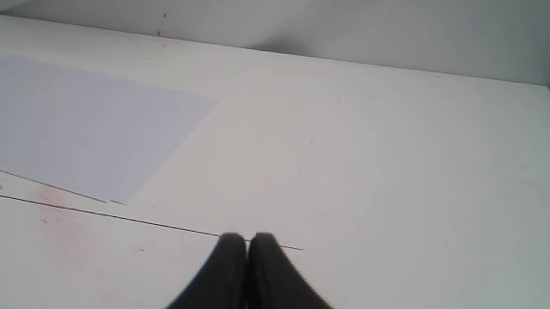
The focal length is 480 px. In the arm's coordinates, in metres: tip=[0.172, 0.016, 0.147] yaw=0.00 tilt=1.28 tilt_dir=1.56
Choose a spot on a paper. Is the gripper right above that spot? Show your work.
Paper: pixel (58, 121)
Where the gripper would land: below the image
Gap right in the image ≈ -0.183 m
Gap up in the image ≈ 0.354 m
Image right, in the arm's axes = (cos(yaw), sin(yaw)) = (cos(0.00), sin(0.00)) = (1.000, 0.000)
Image up, in the arm's axes = (-sin(yaw), cos(yaw)) = (0.000, 1.000)
Move = gap right × image right + gap up × image up = -0.183 × (1.000, 0.000) + 0.354 × (0.000, 1.000) = (-0.183, 0.354) m
New position = tip + move = (0.172, 0.016) + (-0.183, 0.354) = (-0.011, 0.370) m
Length of the move = √((-0.183)² + 0.354²) = 0.399 m
Lined up (within 0.02 m)? 0.399 ≥ 0.02, so no
